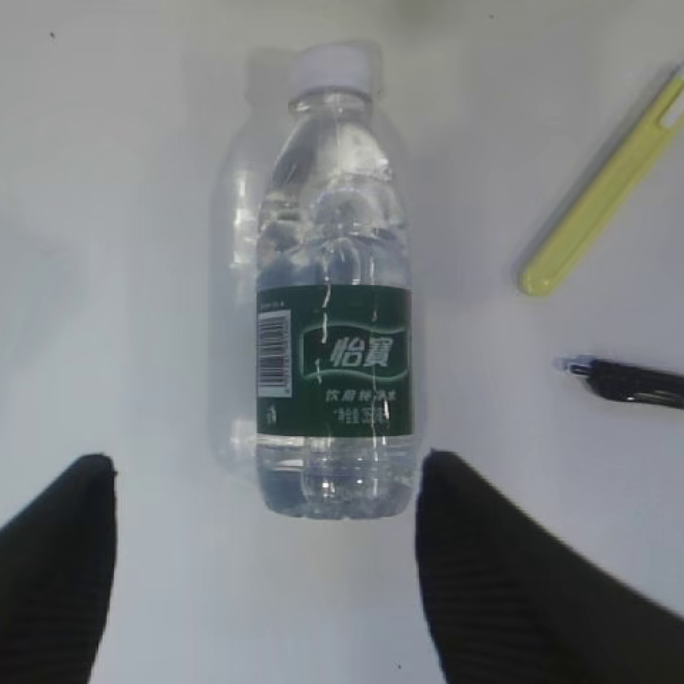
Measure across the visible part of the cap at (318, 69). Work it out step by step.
True size ≈ 3.0 cm
Edge pixels: (291, 70), (369, 69)
Apparent size = √((369 - 291)² + (70 - 69)²) = 78 px
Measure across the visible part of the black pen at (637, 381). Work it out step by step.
True size ≈ 1.5 cm
Edge pixels: (633, 402), (640, 368)
Apparent size = √((640 - 633)² + (402 - 368)²) = 35 px
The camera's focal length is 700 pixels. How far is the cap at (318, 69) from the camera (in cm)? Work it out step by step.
Distance from the camera = focal length × true size / apparent size = 700 × 3.0 / 78 = 26.9 cm
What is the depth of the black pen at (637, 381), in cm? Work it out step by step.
Distance from the camera = focal length × true size / apparent size = 700 × 1.5 / 35 = 30.0 cm
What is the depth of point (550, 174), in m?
0.31
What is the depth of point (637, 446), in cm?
30.7
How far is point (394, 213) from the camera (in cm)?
26.1
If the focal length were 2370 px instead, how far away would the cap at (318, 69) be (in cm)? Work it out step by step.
Distance from the camera = focal length × true size / apparent size = 2370 × 3.0 / 78 = 91.2 cm
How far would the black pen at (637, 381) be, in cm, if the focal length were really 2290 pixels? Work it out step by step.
Distance from the camera = focal length × true size / apparent size = 2290 × 1.5 / 35 = 98.1 cm
